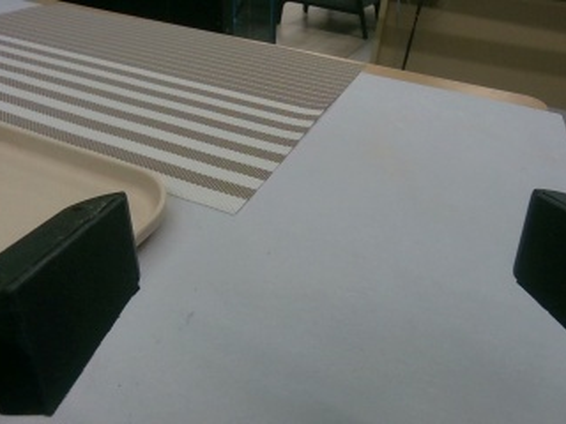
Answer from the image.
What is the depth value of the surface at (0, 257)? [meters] 0.062 meters.
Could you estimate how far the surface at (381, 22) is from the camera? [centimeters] 139.6 centimeters.
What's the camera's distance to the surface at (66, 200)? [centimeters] 21.3 centimeters.
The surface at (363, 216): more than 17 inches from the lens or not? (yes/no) No.
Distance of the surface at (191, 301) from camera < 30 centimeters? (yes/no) Yes.
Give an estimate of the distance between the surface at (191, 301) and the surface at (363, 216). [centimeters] 10.6 centimeters.
